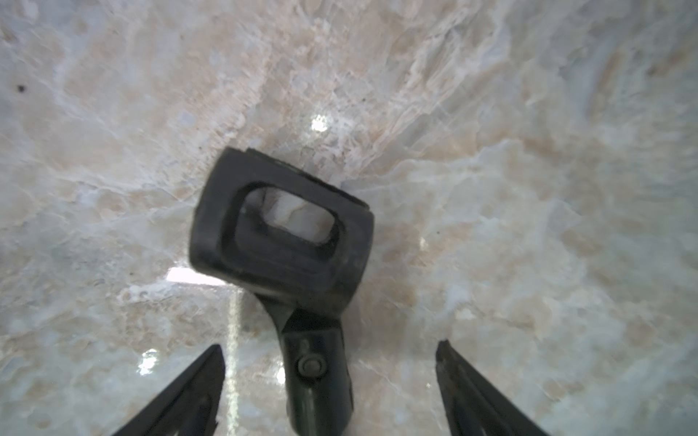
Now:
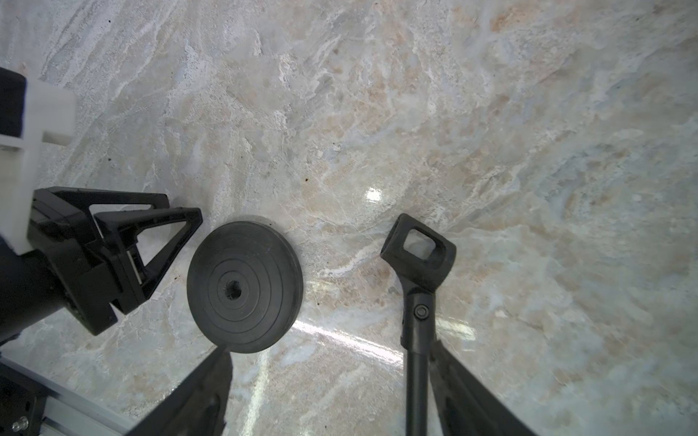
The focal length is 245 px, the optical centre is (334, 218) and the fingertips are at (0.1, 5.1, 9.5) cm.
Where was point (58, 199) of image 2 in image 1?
out of view
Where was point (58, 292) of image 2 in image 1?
out of view
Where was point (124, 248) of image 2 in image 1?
out of view
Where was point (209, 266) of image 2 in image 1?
out of view
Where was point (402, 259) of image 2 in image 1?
[248, 273]
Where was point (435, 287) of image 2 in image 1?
[338, 310]
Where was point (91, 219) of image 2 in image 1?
out of view
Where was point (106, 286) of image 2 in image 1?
out of view
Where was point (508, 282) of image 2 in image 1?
[478, 258]
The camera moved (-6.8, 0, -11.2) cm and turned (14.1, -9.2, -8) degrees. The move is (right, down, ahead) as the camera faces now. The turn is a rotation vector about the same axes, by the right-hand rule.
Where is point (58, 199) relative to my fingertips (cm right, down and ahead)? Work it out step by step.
In image 1: out of view, so can't triangulate
Depth ~ 16.4 cm
Right of the camera = (x - centre x) * depth / focal length = (58 - 334) * 16.4 / 245 = -18.5 cm
Down from the camera = (y - centre y) * depth / focal length = (199 - 218) * 16.4 / 245 = -1.3 cm
From the fingertips = (right, down, depth) - fingertips = (-18.5, -1.3, 16.4) - (0.1, 5.1, 9.5) = (-18.6, -6.4, 6.9) cm
Between the fingers? no
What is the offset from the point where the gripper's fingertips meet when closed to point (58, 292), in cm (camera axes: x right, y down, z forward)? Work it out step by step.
In image 1: out of view, so can't triangulate
Depth ~ 15.1 cm
Right of the camera ~ -17.0 cm
Down from the camera ~ 4.3 cm
From the fingertips = (right, down, depth) - fingertips = (-17.0, 4.3, 15.1) - (0.1, 5.1, 9.5) = (-17.1, -0.8, 5.6) cm
Between the fingers? no
